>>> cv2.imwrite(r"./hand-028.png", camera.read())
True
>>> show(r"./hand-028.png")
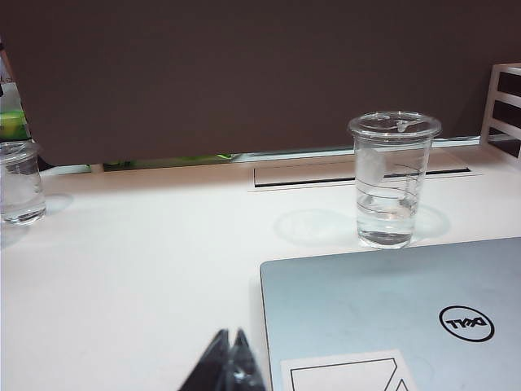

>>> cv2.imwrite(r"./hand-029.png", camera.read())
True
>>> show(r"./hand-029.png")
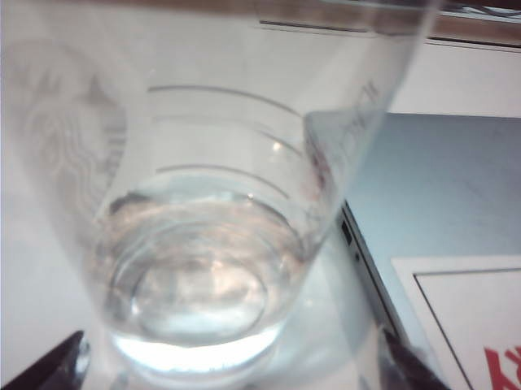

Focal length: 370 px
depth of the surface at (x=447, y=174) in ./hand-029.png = 0.21 metres
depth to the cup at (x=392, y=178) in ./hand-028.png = 0.39 metres
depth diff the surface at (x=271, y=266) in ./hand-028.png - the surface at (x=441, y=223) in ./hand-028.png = -0.10 metres
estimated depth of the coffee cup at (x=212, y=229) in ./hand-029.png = 0.18 metres
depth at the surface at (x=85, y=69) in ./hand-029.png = 0.30 metres
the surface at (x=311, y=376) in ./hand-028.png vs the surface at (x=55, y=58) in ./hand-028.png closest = the surface at (x=311, y=376) in ./hand-028.png
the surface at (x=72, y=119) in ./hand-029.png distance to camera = 0.24 metres
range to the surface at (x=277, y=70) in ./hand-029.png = 0.35 metres
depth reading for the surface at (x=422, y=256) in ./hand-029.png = 0.16 metres
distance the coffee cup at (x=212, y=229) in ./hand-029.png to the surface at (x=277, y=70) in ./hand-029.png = 0.22 metres
